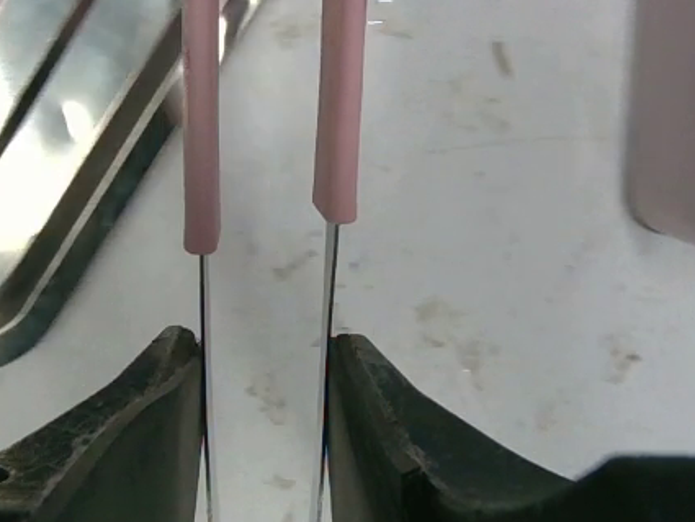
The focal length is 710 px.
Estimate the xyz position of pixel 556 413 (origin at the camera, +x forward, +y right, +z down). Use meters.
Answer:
(0.281, 0.079, 0.058)

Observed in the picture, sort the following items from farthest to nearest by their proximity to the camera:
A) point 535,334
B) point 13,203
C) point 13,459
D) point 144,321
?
point 535,334 → point 144,321 → point 13,203 → point 13,459

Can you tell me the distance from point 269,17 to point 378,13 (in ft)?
0.114

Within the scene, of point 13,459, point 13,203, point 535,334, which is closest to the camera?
point 13,459

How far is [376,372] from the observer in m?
0.113

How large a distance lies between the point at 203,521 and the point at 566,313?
15.5 cm

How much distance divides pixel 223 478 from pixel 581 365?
141mm

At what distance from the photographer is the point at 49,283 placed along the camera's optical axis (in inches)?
8.60

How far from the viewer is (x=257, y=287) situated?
24.1 centimetres

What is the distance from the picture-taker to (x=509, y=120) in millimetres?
244

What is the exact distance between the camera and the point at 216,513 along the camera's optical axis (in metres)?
0.262

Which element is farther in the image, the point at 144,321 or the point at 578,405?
the point at 578,405

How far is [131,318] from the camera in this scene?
0.767 ft

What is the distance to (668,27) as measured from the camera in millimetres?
230

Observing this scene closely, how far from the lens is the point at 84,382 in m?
0.236

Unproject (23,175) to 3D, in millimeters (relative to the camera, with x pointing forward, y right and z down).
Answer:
(213, -102, -27)

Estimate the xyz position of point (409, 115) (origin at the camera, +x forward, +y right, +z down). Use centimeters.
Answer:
(23.6, 2.0, -4.8)

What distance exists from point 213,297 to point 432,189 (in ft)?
0.271

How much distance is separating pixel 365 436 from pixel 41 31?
173 millimetres

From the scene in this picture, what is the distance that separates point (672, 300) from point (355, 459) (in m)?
0.231

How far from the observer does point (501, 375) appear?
0.890 feet

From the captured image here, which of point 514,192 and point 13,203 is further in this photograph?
point 514,192

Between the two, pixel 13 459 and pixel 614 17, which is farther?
pixel 614 17
